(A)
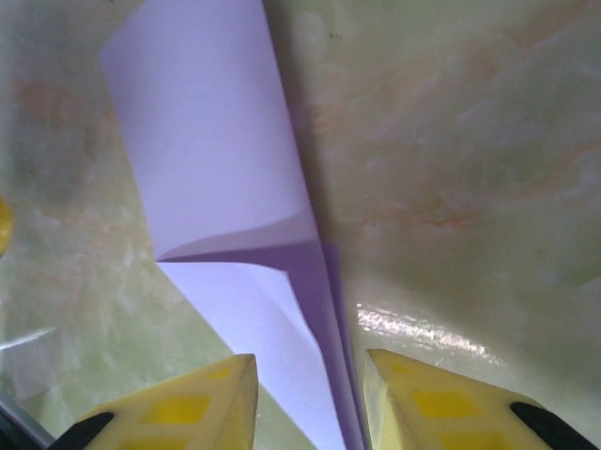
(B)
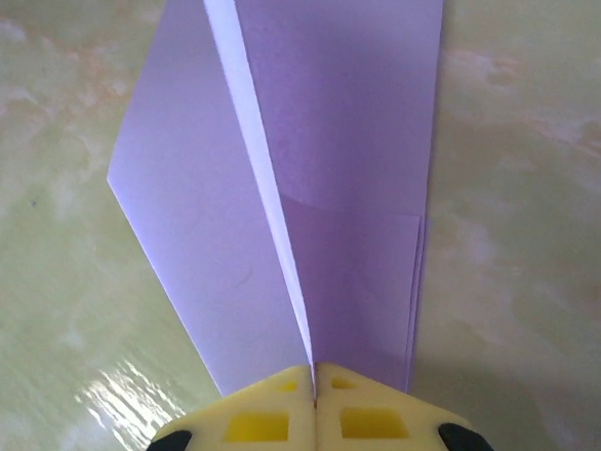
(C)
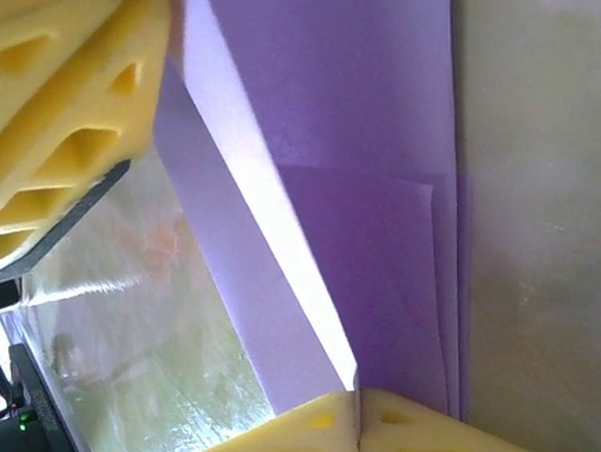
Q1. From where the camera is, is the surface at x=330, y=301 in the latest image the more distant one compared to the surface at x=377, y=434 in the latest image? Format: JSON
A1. {"result": true}

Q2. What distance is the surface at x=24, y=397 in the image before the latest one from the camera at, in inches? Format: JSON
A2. {"result_in": 4.4}

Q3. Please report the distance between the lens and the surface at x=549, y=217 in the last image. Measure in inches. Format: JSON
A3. {"result_in": 2.6}

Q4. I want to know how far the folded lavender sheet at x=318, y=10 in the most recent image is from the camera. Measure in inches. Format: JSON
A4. {"result_in": 2.8}

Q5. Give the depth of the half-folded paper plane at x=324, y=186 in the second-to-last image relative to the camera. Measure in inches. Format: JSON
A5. {"result_in": 4.4}

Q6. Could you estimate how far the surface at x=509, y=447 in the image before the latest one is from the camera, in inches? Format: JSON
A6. {"result_in": 3.4}

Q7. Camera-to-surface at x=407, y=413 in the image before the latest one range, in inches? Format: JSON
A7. {"result_in": 2.6}

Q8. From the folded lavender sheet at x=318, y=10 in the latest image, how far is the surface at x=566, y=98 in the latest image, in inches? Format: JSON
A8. {"result_in": 1.3}

